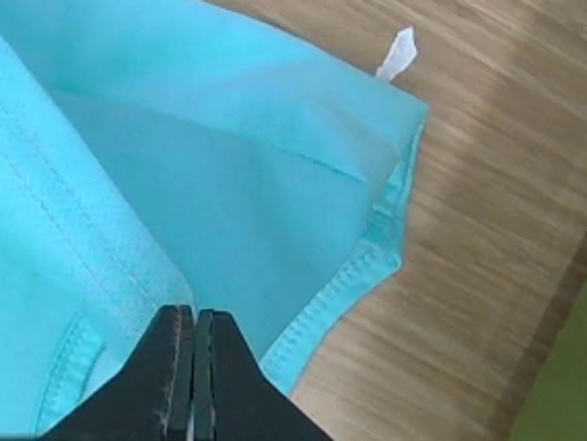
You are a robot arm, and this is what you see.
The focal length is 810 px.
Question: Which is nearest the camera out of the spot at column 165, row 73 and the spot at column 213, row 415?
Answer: The spot at column 213, row 415 is nearer.

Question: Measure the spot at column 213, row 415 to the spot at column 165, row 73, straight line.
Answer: ~223 mm

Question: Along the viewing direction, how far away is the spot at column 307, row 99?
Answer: Close to 304 mm.

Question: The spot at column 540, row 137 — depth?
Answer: About 329 mm.

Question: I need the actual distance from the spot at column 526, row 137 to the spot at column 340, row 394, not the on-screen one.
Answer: Around 124 mm, point to point.

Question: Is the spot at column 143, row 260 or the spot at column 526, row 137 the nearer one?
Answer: Looks like the spot at column 143, row 260.

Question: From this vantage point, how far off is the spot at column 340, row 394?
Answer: The camera is 313 mm from the spot at column 340, row 394.

